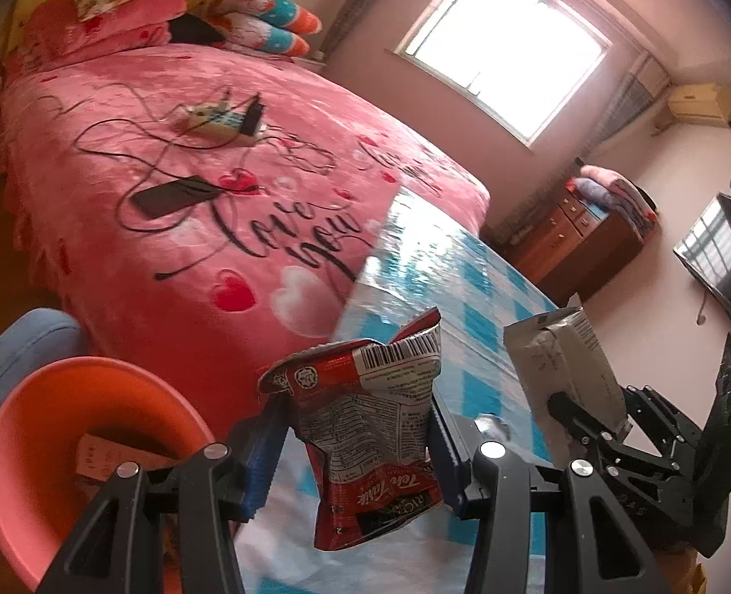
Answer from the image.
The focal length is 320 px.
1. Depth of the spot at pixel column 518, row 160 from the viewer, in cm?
224.5 centimeters.
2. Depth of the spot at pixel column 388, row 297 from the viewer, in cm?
30.4 centimeters.
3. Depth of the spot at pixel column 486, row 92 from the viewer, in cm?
214.0 centimeters.
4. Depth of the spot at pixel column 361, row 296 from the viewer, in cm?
29.5 centimeters.
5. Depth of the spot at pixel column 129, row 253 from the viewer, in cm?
28.6 centimeters.
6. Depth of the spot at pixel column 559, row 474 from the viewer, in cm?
6.6 centimeters.
